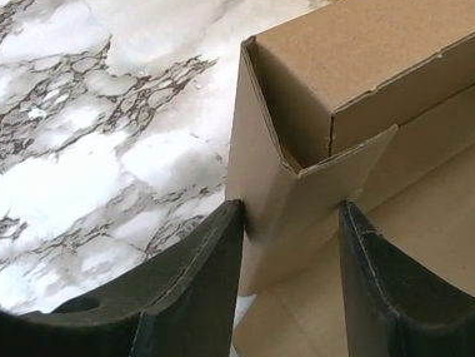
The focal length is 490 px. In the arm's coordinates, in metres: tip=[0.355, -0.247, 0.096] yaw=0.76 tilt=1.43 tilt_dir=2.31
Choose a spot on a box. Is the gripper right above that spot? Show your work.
Box: pixel (386, 100)
Where the gripper would land: (289, 213)
Offset right in the image ≈ 0.017 m
Offset up in the image ≈ 0.006 m
Image right, in the arm's axes = (cos(yaw), sin(yaw)) = (cos(0.76), sin(0.76)) = (0.725, 0.689)
Image up, in the arm's axes = (-sin(yaw), cos(yaw)) = (-0.689, 0.725)
Move = offset right × image right + offset up × image up = 0.017 × (0.725, 0.689) + 0.006 × (-0.689, 0.725) = (0.008, 0.016) m
New position = tip + move = (0.355, -0.247) + (0.008, 0.016) = (0.363, -0.231) m
Distance to move = √(0.008² + 0.016²) = 0.018 m
Lined up (within 0.02 m)? 0.018 < 0.02, so yes
